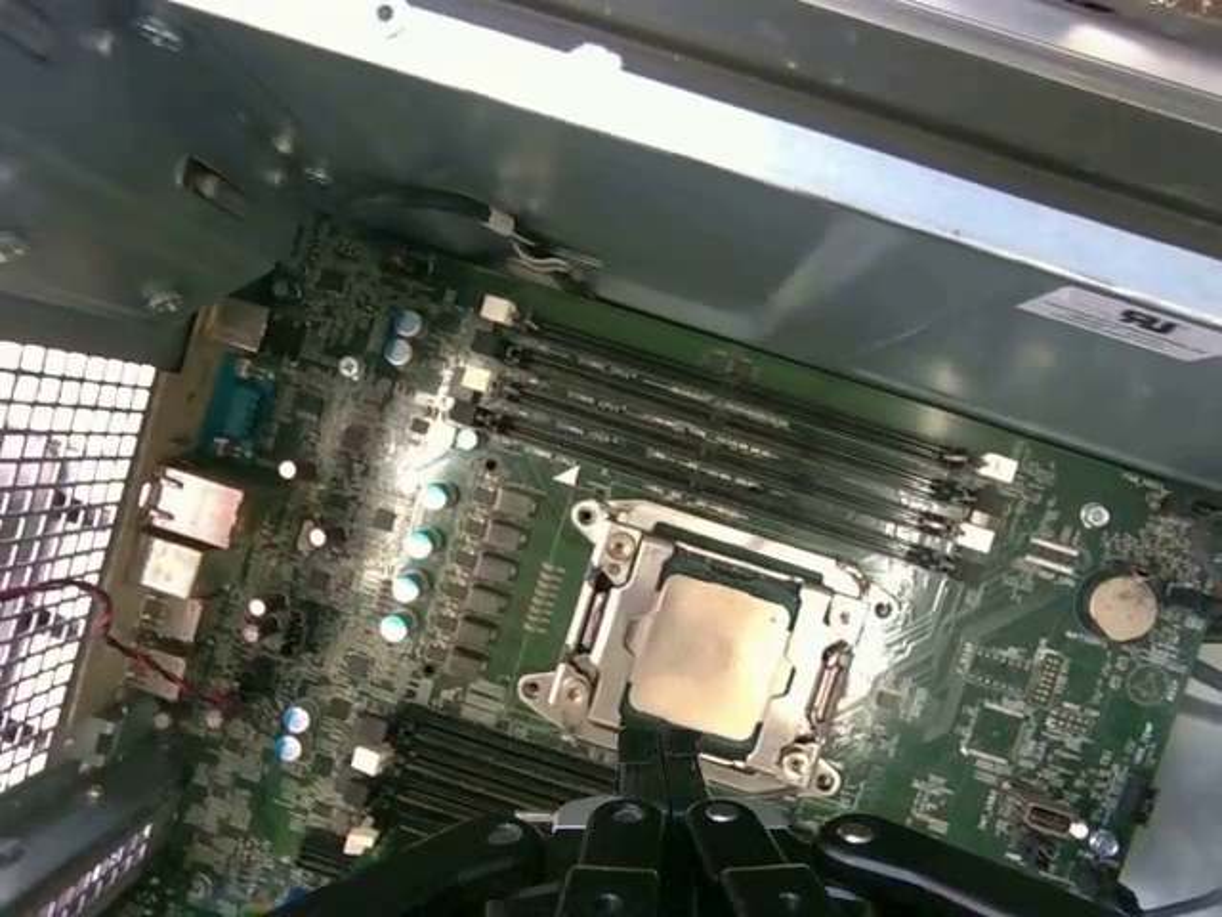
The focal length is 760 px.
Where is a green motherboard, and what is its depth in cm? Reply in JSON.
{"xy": [468, 419], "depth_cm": 21.1}
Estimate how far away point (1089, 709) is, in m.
0.229
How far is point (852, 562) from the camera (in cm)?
22.5
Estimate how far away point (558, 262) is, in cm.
20.5
